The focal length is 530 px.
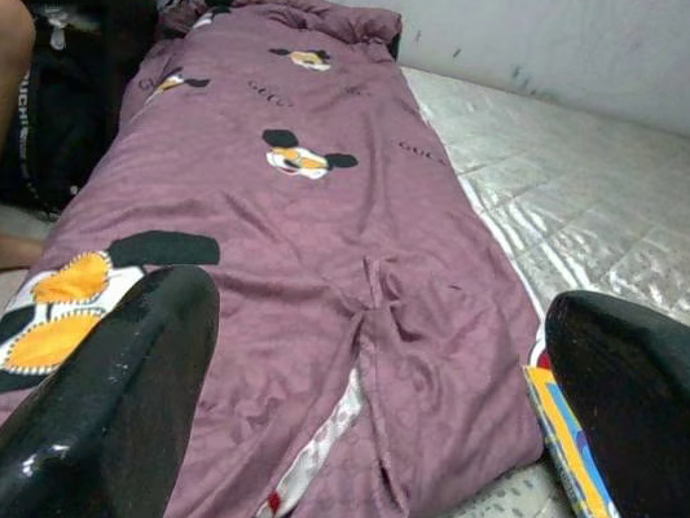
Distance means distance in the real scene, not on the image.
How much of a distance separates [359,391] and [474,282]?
0.869 ft

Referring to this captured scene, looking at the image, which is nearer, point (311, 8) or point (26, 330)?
point (26, 330)

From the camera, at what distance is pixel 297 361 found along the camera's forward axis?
0.407m

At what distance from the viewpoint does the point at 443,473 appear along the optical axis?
0.334 m

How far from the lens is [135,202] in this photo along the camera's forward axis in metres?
0.551

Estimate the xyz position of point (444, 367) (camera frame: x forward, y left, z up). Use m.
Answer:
(0.377, -0.071, -0.078)

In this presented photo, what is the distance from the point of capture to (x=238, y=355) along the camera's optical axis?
0.402 m

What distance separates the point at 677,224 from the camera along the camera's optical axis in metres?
0.955

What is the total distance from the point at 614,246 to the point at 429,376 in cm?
57.3

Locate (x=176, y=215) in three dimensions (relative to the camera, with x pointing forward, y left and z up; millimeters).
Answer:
(547, 173, 44)

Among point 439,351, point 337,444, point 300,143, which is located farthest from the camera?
point 300,143

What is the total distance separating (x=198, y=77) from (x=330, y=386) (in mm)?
724

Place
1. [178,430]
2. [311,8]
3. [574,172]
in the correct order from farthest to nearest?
1. [311,8]
2. [574,172]
3. [178,430]

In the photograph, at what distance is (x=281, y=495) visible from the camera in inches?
10.78

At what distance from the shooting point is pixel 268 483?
27.8 centimetres

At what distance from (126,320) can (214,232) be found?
1.539 feet

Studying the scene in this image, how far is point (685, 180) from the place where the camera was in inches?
47.94

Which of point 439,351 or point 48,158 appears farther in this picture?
point 48,158

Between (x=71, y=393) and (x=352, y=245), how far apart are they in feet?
1.690

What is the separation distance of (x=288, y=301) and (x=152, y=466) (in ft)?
1.303

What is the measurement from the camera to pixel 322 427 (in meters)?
0.306

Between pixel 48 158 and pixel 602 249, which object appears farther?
pixel 48 158

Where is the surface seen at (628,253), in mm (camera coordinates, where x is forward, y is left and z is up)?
(798, -433, 9)
